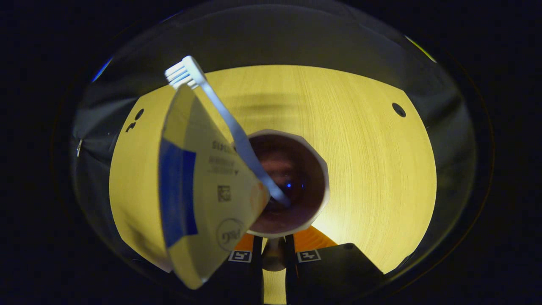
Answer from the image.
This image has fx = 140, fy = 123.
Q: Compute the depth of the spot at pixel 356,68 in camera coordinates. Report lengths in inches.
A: 9.2 in from the camera.
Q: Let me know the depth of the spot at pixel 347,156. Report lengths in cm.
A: I'd estimate 20.7 cm.
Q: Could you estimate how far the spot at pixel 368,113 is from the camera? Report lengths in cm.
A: The camera is 23.0 cm from the spot at pixel 368,113.
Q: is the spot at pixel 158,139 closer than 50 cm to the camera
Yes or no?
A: Yes.
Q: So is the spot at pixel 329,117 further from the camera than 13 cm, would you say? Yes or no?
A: Yes.
